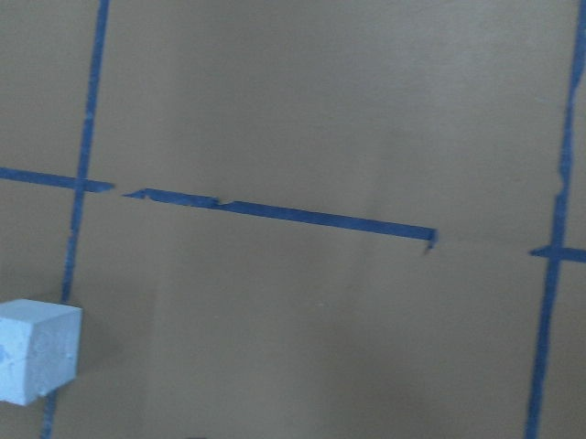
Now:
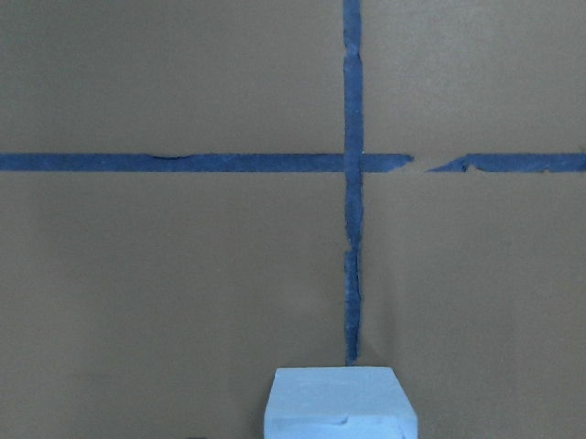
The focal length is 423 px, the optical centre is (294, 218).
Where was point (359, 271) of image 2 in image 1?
[74, 249]
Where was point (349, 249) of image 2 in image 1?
[70, 235]
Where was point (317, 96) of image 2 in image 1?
[66, 141]
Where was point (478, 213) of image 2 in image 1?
[146, 225]
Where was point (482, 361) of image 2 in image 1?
[136, 314]
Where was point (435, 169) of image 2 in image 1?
[126, 195]
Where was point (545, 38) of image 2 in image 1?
[203, 122]
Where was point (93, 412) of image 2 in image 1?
out of view
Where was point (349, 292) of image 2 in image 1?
[67, 261]
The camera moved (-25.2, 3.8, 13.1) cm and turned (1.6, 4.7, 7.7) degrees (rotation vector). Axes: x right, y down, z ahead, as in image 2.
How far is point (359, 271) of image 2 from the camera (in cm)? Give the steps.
In image 1: (74, 249)
Lens distortion: small
With the camera's turn undone = (74, 249) rotated by (-1.6, -4.7, -7.7) degrees = (34, 296)
Parallax in x = 34 - 359 = -325 px
Pixels from centre = 34 - 294 = -260 px
Depth = (focal length * move right - pixels from centre * move ahead) / parallax = (423 * (-25.2) - (-260) * 13.1) / (-325) = (-10659.6 - (-3406)) / (-325) = -7253.6 / (-325) = 22.3 cm
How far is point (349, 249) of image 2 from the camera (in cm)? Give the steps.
In image 1: (70, 235)
Lens distortion: small
With the camera's turn undone = (70, 235) rotated by (-1.6, -4.7, -7.7) degrees = (28, 282)
Parallax in x = 28 - 349 = -321 px
Pixels from centre = 28 - 294 = -266 px
Depth = (focal length * move right - pixels from centre * move ahead) / parallax = (423 * (-25.2) - (-266) * 13.1) / (-321) = (-10659.6 - (-3484.6)) / (-321) = -7175 / (-321) = 22.4 cm
